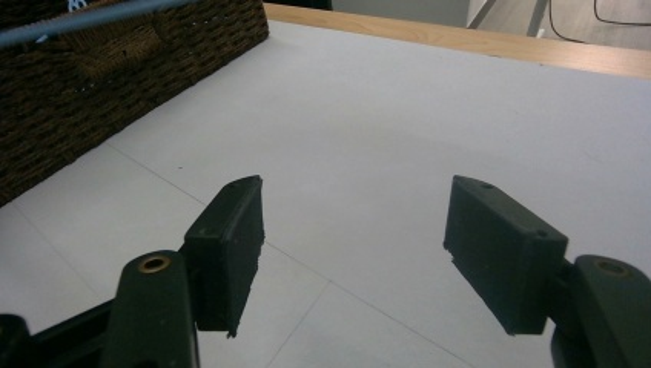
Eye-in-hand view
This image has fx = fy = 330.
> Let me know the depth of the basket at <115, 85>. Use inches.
13.0 in
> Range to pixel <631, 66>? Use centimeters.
33.7 cm
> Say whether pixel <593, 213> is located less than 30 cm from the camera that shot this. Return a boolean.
true
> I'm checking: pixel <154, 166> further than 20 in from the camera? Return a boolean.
false
